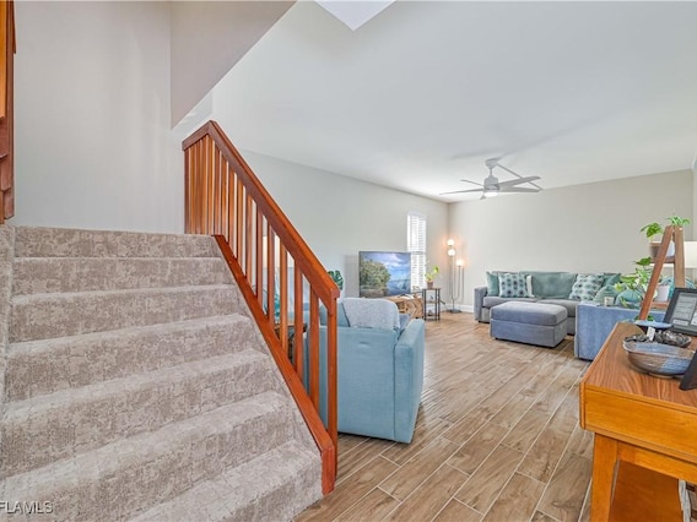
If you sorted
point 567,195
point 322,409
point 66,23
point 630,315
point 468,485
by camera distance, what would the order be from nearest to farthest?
point 468,485, point 322,409, point 66,23, point 630,315, point 567,195

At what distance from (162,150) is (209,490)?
306cm

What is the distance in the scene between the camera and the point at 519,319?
182 inches

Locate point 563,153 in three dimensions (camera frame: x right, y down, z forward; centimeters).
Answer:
(288, -143, 436)

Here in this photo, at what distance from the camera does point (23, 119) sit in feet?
8.64

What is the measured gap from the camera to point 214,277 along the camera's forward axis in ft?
7.56

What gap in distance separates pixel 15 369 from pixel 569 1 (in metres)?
3.16

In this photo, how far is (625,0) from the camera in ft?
5.93

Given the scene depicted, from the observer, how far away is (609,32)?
2057 mm

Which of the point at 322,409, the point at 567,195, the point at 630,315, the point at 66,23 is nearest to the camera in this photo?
the point at 322,409

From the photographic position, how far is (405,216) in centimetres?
702

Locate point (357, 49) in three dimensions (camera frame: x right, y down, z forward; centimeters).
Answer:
(7, -147, 233)

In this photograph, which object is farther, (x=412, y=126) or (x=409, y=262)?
(x=409, y=262)

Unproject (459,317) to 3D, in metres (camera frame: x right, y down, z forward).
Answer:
(2.31, 1.18, 6.84)

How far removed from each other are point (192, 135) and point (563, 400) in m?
4.06

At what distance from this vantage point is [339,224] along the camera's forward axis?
18.6 ft

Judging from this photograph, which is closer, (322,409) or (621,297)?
(322,409)

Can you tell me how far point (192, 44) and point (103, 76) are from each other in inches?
32.7

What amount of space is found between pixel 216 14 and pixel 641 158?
5.52 meters

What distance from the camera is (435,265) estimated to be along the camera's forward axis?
305 inches

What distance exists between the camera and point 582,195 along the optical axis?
610 cm

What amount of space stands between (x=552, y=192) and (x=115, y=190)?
7008mm

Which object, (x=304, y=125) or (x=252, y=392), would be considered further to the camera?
(x=304, y=125)
